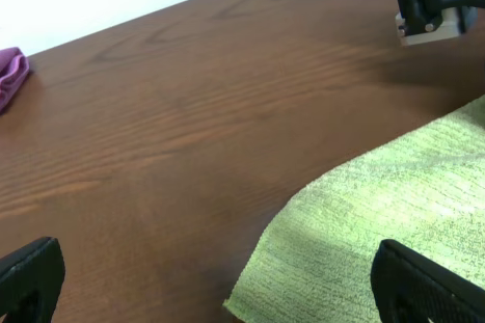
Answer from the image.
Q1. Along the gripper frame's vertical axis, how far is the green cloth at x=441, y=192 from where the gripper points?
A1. Down 6.7 centimeters

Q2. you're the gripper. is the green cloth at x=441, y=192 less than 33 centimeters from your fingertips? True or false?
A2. True

